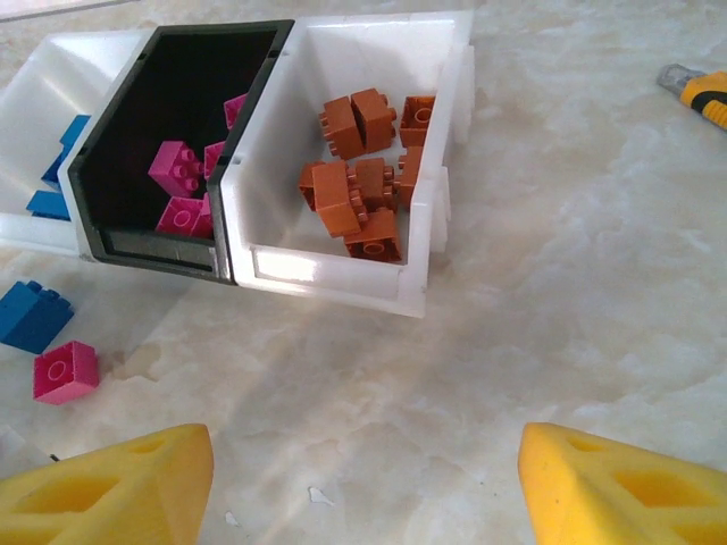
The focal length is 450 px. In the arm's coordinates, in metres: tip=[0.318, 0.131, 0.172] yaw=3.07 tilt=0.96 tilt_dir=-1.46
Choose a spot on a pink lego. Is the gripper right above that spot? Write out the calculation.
Pink lego: pixel (66, 371)
Spot straight below the gripper: (443, 485)
Error right in the image ≈ -0.239 m
Error up in the image ≈ 0.072 m
Image right, in the arm's axes = (cos(yaw), sin(yaw)) = (cos(3.07), sin(3.07)) = (-0.997, 0.072)
Image up, in the arm's axes = (-sin(yaw), cos(yaw)) = (-0.072, -0.997)
Move = error right × image right + error up × image up = -0.239 × (-0.997, 0.072) + 0.072 × (-0.072, -0.997) = (0.233, -0.089) m
Target = tip + move = (0.318, 0.131) + (0.233, -0.089) = (0.551, 0.042) m
Distance to move = √(0.233² + (-0.089)²) = 0.249 m
Lined up (within 0.02 m)? 0.249 ≥ 0.02, so no
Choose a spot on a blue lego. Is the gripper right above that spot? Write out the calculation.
Blue lego: pixel (34, 312)
Spot straight below the gripper: (443, 485)
Error right in the image ≈ -0.277 m
Error up in the image ≈ 0.116 m
Image right, in the arm's axes = (cos(yaw), sin(yaw)) = (cos(3.07), sin(3.07)) = (-0.997, 0.072)
Image up, in the arm's axes = (-sin(yaw), cos(yaw)) = (-0.072, -0.997)
Move = error right × image right + error up × image up = -0.277 × (-0.997, 0.072) + 0.116 × (-0.072, -0.997) = (0.268, -0.136) m
Target = tip + move = (0.318, 0.131) + (0.268, -0.136) = (0.586, -0.005) m
Distance to move = √(0.268² + (-0.136)²) = 0.301 m
Lined up (within 0.02 m)? 0.301 ≥ 0.02, so no
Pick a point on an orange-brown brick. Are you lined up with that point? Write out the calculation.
Orange-brown brick: pixel (339, 204)
Spot straight below the gripper: (443, 485)
Error right in the image ≈ -0.037 m
Error up in the image ≈ 0.137 m
Image right, in the arm's axes = (cos(yaw), sin(yaw)) = (cos(3.07), sin(3.07)) = (-0.997, 0.072)
Image up, in the arm's axes = (-sin(yaw), cos(yaw)) = (-0.072, -0.997)
Move = error right × image right + error up × image up = -0.037 × (-0.997, 0.072) + 0.137 × (-0.072, -0.997) = (0.027, -0.139) m
Target = tip + move = (0.318, 0.131) + (0.027, -0.139) = (0.345, -0.008) m
Distance to move = √(0.027² + (-0.139)²) = 0.142 m
Lined up (within 0.02 m)? 0.142 ≥ 0.02, so no
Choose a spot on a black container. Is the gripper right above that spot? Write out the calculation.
Black container: pixel (190, 68)
Spot straight below the gripper: (443, 485)
Error right in the image ≈ -0.166 m
Error up in the image ≈ 0.303 m
Image right, in the arm's axes = (cos(yaw), sin(yaw)) = (cos(3.07), sin(3.07)) = (-0.997, 0.072)
Image up, in the arm's axes = (-sin(yaw), cos(yaw)) = (-0.072, -0.997)
Move = error right × image right + error up × image up = -0.166 × (-0.997, 0.072) + 0.303 × (-0.072, -0.997) = (0.144, -0.314) m
Target = tip + move = (0.318, 0.131) + (0.144, -0.314) = (0.462, -0.183) m
Distance to move = √(0.144² + (-0.314)²) = 0.345 m
Lined up (within 0.02 m)? 0.345 ≥ 0.02, so no
